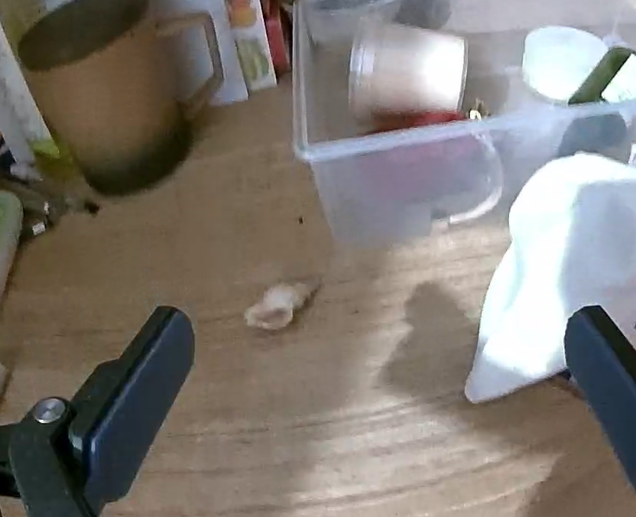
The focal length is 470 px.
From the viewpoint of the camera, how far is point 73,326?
0.792 ft

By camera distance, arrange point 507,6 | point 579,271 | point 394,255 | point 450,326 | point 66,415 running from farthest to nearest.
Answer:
point 507,6
point 394,255
point 450,326
point 579,271
point 66,415

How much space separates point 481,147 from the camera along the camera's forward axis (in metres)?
0.187

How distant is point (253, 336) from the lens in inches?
8.81

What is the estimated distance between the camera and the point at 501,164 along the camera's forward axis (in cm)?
19.8

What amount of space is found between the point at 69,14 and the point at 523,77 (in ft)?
1.024

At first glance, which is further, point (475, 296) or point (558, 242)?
point (475, 296)

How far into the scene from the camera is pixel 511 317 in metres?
0.156

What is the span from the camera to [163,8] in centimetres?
27.0

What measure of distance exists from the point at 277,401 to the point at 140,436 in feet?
0.397

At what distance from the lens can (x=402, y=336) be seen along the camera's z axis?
21.1 cm

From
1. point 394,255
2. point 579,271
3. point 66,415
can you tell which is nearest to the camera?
point 66,415

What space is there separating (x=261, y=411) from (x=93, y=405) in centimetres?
13.0

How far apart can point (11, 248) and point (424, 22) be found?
0.325m

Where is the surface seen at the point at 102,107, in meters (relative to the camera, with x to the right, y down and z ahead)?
(-0.126, -0.080, 0.239)

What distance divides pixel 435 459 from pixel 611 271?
0.328ft

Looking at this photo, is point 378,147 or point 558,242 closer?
point 558,242

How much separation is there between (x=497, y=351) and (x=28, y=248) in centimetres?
29.3

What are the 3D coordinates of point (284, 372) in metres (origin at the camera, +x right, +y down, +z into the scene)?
(-0.016, 0.052, 0.210)

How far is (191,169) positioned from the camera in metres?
0.303

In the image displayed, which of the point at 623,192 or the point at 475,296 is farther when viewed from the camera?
the point at 475,296

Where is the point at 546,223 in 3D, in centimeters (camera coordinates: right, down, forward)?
(8.6, -1.1, 16.2)

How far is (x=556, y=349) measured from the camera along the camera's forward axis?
144mm
